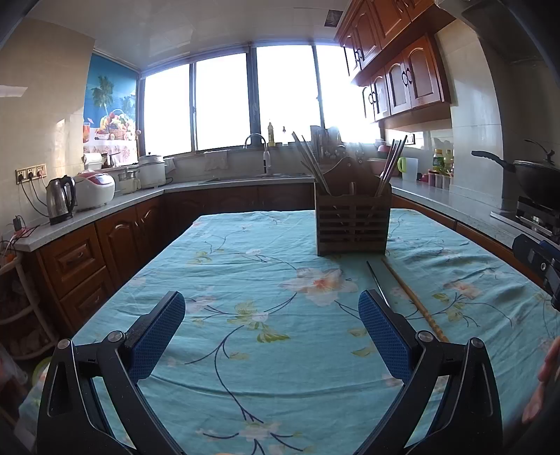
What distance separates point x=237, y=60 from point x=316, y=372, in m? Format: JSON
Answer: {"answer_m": 2.5}
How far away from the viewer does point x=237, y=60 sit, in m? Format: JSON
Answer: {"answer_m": 1.7}
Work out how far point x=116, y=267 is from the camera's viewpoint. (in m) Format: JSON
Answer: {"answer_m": 0.9}
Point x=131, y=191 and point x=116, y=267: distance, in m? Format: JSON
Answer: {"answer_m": 0.8}
